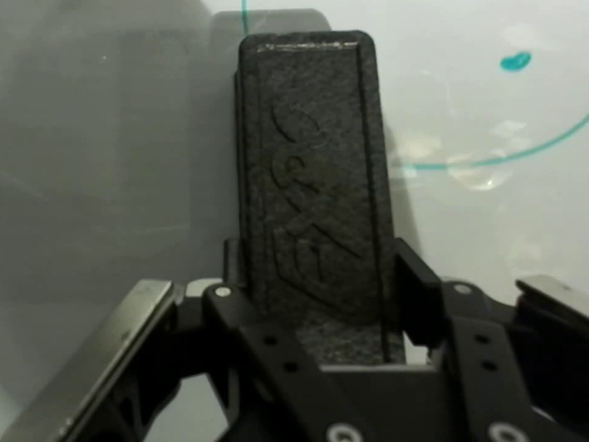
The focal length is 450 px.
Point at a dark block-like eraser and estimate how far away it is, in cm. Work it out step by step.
Pixel: (313, 174)
Edges: (241, 205), (389, 192)
Size in pixels = sqrt((389 - 241)^2 + (205 - 192)^2) = 149 px
Real size: about 5.0 cm
Distance = focal length * real size / size in pixels = 450 * 5.0 / 149 = 15.1 cm
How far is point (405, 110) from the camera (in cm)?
19.1
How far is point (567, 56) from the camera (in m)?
0.20
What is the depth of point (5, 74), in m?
0.19
